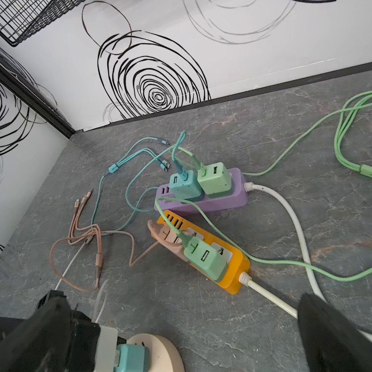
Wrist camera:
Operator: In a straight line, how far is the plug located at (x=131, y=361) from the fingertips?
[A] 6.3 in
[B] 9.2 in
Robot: B
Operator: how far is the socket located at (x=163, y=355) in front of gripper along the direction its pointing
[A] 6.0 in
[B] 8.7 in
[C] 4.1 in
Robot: C
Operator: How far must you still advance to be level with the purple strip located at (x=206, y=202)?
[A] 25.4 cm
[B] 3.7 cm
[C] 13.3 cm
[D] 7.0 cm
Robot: A
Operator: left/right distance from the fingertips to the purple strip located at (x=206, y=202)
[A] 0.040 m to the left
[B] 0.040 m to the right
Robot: B
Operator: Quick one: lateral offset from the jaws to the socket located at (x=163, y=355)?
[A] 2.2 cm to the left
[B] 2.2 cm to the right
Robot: A
